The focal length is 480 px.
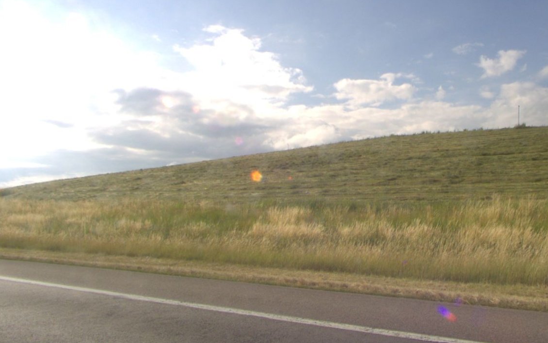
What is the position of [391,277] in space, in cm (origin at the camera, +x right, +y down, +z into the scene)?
(316, 273, 1239)

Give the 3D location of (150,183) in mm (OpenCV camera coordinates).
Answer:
(-15403, 1593, 63852)

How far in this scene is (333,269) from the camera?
13.8m

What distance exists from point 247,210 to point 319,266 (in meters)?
15.0

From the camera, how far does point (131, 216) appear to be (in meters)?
34.8

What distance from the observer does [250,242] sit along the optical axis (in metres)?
19.2

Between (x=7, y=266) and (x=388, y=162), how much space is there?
4281 cm

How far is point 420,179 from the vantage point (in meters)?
37.9

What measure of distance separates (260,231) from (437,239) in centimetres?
883

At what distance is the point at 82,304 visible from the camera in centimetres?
883

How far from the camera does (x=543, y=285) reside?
9935 millimetres

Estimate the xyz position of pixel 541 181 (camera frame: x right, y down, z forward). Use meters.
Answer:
(18.05, 0.56, 30.27)

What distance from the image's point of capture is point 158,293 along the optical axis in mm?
10111

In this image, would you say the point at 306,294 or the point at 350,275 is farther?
the point at 350,275

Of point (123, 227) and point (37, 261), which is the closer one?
point (37, 261)

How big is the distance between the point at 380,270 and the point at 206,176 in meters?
53.4

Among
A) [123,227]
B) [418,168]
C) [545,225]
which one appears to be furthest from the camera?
[418,168]

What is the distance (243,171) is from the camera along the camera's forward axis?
66209mm

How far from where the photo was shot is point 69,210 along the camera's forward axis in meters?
40.2

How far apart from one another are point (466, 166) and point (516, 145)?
17200mm

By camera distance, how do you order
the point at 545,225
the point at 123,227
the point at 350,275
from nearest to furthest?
the point at 350,275 < the point at 545,225 < the point at 123,227

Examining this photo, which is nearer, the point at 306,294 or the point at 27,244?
the point at 306,294

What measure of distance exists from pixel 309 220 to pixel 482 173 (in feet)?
61.9
